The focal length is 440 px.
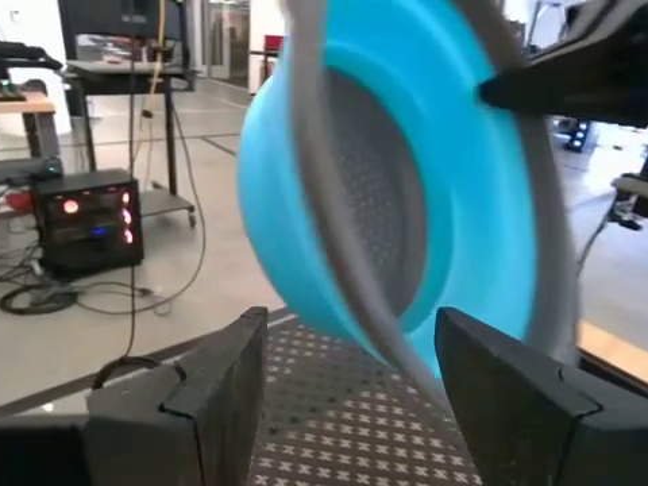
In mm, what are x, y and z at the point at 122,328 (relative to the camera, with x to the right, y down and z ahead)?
(-904, 384, 1915)

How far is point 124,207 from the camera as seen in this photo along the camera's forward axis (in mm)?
2319

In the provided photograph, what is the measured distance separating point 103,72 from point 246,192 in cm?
260.6

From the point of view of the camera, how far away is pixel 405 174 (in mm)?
247

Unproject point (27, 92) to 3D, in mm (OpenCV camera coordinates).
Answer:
(-1511, -768, 2161)

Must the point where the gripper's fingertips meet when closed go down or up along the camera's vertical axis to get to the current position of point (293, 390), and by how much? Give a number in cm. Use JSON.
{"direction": "down", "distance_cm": 13.7}

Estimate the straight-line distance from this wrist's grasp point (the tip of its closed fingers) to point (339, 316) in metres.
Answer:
0.03

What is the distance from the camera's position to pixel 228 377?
0.240ft

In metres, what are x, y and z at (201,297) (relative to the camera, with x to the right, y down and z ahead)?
(-0.624, 0.279, 2.205)

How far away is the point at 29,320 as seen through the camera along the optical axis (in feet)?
6.20

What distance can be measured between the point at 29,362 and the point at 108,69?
5.110ft

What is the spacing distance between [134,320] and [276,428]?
5.818 ft

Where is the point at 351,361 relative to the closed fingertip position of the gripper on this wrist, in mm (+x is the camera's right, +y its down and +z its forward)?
(26, 118, 402)

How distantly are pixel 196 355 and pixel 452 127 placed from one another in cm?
21.1

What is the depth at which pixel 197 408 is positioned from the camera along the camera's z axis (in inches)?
2.39

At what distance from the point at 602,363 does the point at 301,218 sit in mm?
587

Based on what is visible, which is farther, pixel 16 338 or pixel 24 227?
pixel 24 227

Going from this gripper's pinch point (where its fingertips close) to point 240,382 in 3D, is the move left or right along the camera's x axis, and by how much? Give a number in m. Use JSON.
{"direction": "left", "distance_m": 0.022}

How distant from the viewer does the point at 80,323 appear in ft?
6.28

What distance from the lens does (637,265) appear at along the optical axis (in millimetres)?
3035

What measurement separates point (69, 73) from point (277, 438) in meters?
2.59

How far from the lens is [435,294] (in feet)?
0.79

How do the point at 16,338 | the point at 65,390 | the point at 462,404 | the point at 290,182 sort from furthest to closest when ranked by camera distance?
the point at 16,338
the point at 65,390
the point at 290,182
the point at 462,404

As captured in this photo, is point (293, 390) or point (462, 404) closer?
point (462, 404)

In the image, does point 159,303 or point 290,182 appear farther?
point 159,303

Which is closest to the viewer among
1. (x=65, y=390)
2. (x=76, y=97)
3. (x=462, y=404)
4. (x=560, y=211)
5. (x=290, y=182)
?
(x=462, y=404)

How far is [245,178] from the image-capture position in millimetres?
160
